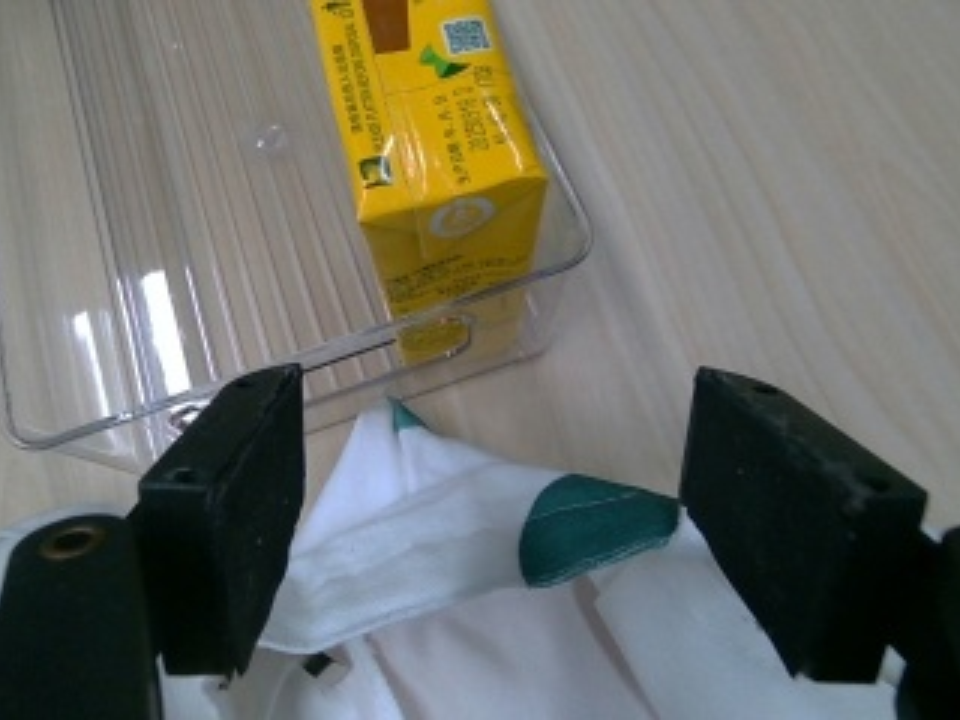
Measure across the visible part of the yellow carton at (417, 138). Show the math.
Physical size ≈ 3.8 cm
Opposite edges: (348, 161), (519, 105)
Apparent size = √((519 - 348)² + (161 - 105)²) = 180 px
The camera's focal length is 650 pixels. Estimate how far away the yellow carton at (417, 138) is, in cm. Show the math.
Depth = focal length × physical size / apparent size = 650 × 3.8 / 180 = 13.7 cm
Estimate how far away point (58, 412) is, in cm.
24.2
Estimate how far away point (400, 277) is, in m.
0.157
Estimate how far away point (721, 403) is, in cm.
8.7
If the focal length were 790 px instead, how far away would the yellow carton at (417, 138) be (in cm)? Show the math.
Depth = focal length × physical size / apparent size = 790 × 3.8 / 180 = 16.7 cm
